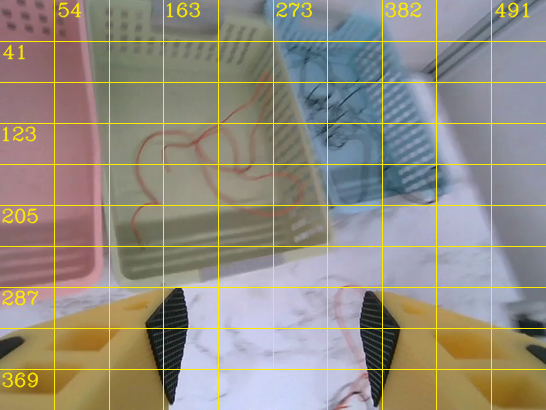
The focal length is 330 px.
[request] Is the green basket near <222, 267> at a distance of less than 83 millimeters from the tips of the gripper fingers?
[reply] no
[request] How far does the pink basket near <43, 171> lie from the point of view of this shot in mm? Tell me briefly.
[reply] Its depth is about 323 millimeters.
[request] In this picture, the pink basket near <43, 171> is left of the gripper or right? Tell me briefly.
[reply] Left, I think.
